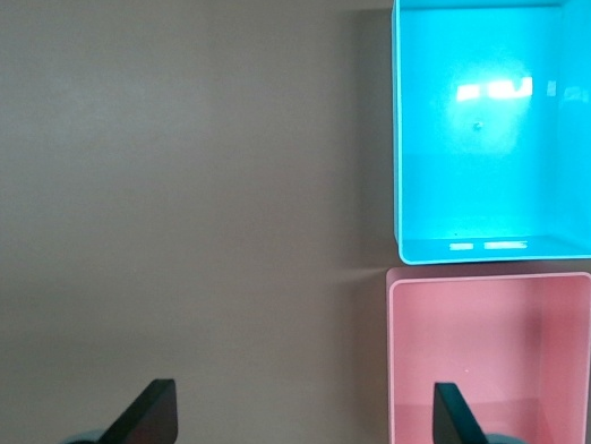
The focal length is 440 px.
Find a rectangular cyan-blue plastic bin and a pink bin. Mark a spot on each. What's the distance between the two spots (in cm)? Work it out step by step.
Rectangular cyan-blue plastic bin: at (507, 44), depth ≈ 55.9 cm
Pink bin: at (507, 338), depth ≈ 61.5 cm
Difference in the image plane ≈ 39.1 cm
Depth difference = 61.5 − 55.9 = 5.6 cm
Straight-line distance = √(difference in the image plane² + depth difference²) = √(39.1² + 5.6²) = 39.5 cm
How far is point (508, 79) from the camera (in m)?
0.566
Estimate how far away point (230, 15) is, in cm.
54.8
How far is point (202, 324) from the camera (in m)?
0.605
